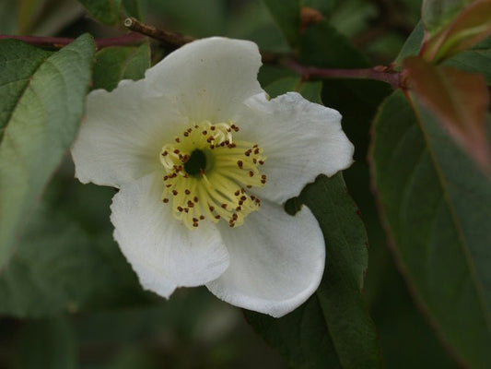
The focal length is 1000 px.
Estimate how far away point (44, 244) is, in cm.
29.0
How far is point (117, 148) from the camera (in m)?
0.214
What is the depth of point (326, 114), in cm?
21.1
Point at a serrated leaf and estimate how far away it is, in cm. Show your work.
Pixel: (454, 104)
Endpoints: (413, 56), (490, 172)
Size in the image = √((490 − 413)² + (172 − 56)²) = 139 px
True size ≈ 2.5 cm
Distance from the camera = focal length × true size / size in the image = 1000 × 2.5 / 139 = 18.0 cm
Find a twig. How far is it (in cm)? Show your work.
Pixel: (345, 73)
Endpoints: (283, 64), (400, 77)
Size in the image = √((400 − 283)² + (77 − 64)²) = 118 px
True size ≈ 2.6 cm
Distance from the camera = focal length × true size / size in the image = 1000 × 2.6 / 118 = 22.0 cm
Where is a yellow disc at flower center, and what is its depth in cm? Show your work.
Pixel: (211, 174)
Endpoints: (183, 131), (242, 222)
Size in the image = √((242 − 183)² + (222 − 131)²) = 108 px
True size ≈ 2.5 cm
Distance from the camera = focal length × true size / size in the image = 1000 × 2.5 / 108 = 23.1 cm
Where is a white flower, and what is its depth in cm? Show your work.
Pixel: (213, 176)
Endpoints: (144, 79), (304, 301)
Size in the image = √((304 − 144)² + (301 − 79)²) = 274 px
True size ≈ 6.0 cm
Distance from the camera = focal length × true size / size in the image = 1000 × 6.0 / 274 = 21.9 cm
